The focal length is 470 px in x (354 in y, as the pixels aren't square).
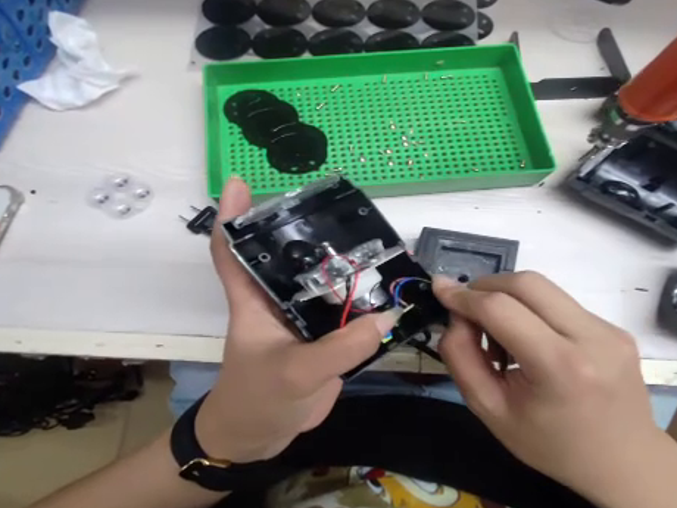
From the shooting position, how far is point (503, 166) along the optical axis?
35.8 cm

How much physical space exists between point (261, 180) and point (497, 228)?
0.183 m

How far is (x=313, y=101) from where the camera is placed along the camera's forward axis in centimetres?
37.8

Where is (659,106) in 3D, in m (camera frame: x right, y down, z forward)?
(0.150, -0.091, 0.213)

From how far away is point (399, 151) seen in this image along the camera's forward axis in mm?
361

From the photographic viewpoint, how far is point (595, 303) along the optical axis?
332mm

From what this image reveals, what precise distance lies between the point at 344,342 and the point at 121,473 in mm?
172

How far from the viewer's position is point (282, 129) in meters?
0.368

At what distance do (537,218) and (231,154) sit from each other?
24.1 centimetres

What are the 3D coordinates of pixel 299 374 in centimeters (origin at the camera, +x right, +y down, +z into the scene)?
(-1.5, 6.3, 19.0)

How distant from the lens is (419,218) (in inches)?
13.87

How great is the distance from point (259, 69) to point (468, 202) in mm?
210

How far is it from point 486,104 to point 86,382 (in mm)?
800

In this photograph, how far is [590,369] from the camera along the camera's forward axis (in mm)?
170

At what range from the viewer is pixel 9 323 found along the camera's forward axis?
342 millimetres

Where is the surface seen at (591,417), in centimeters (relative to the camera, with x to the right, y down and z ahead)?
(9.4, 8.0, 17.5)

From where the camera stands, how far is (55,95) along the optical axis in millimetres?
395
